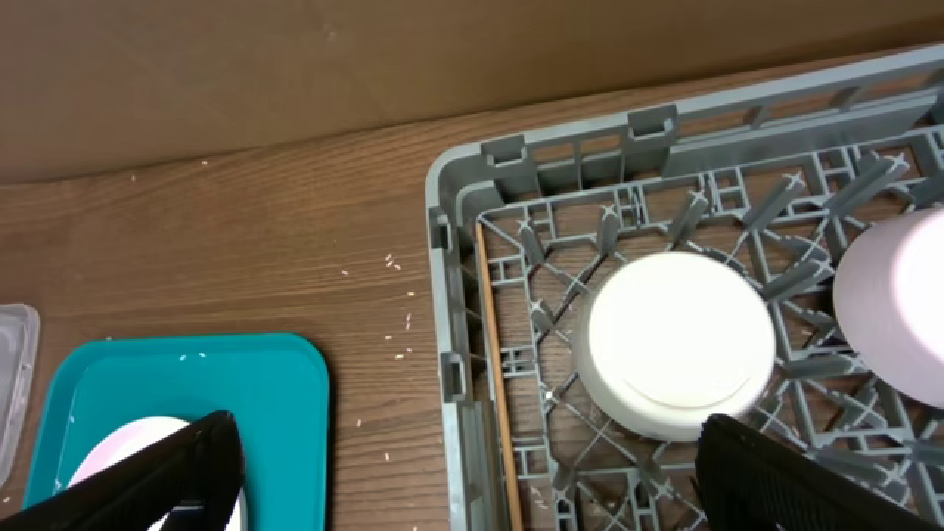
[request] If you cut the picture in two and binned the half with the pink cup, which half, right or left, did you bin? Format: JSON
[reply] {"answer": "right"}
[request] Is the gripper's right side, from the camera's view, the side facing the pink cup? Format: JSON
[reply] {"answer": "yes"}
